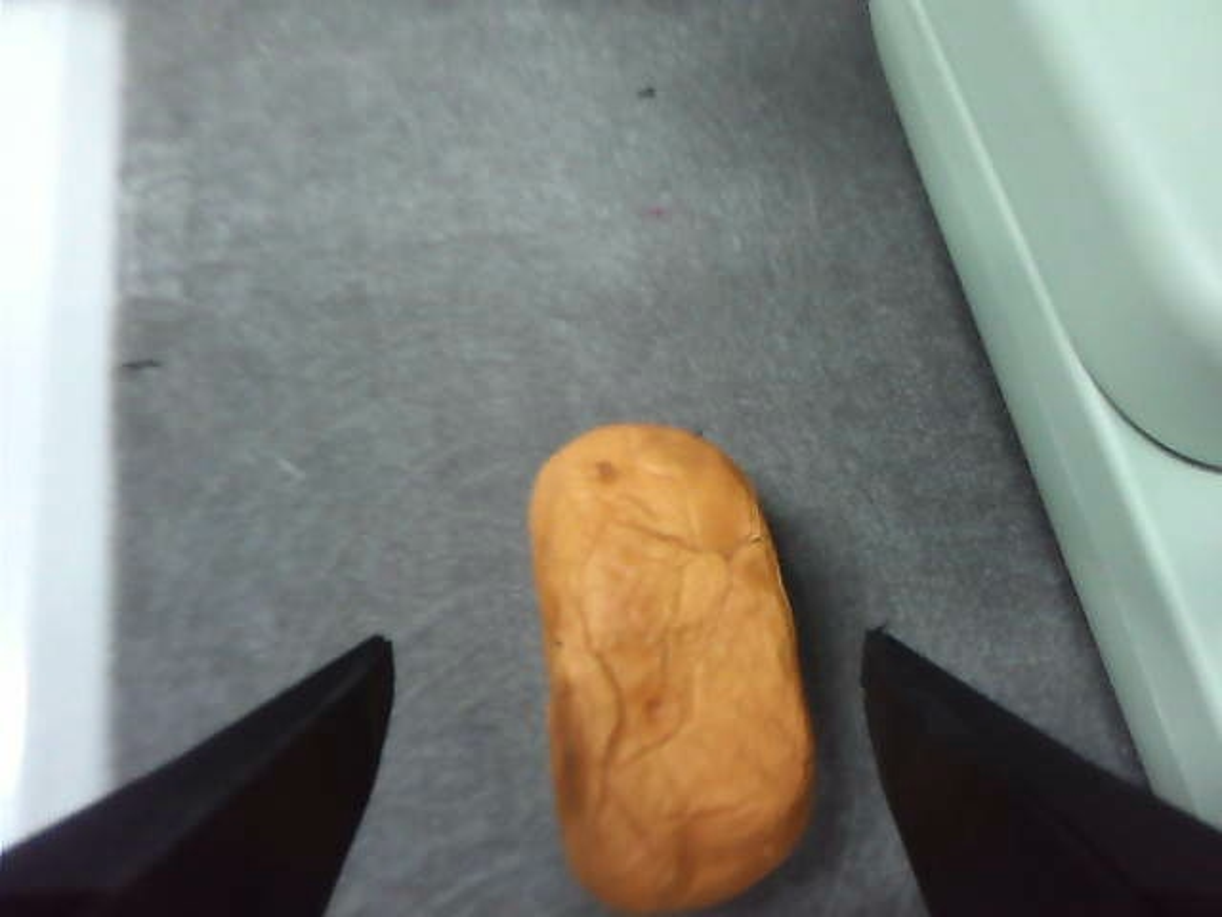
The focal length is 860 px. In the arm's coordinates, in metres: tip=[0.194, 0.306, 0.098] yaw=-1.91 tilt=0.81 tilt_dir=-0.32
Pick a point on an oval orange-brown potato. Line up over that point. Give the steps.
Oval orange-brown potato: at (676, 715)
Spot straight below the gripper: (633, 695)
Offset right in the picture: about 0.008 m
Offset up in the picture: about -0.004 m
Picture right, in the arm's axes = (cos(yaw), sin(yaw)) = (cos(-1.91), sin(-1.91)) = (-0.333, -0.943)
Picture up, in the arm's axes = (-sin(yaw), cos(yaw)) = (0.943, -0.333)
Move = offset right * picture right + offset up * picture up = 0.008 * (-0.333, -0.943) + (-0.004) * (0.943, -0.333) = (-0.006, -0.006) m
Target = tip + move = (0.194, 0.306) + (-0.006, -0.006) = (0.188, 0.300) m
Distance to move = sqrt((-0.006)^2 + (-0.006)^2) = 0.008 m
Lined up already (within 0.02 m)? 0.008 < 0.02, so yes
